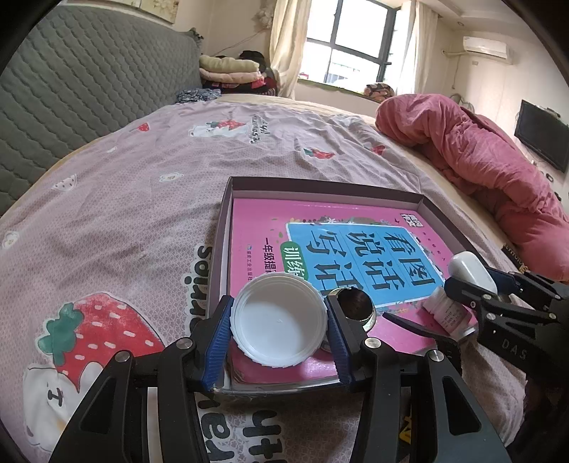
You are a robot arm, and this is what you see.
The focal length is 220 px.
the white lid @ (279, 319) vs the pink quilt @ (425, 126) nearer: The white lid
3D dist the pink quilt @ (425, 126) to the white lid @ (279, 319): 93.5 cm
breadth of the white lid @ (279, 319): 4.8 cm
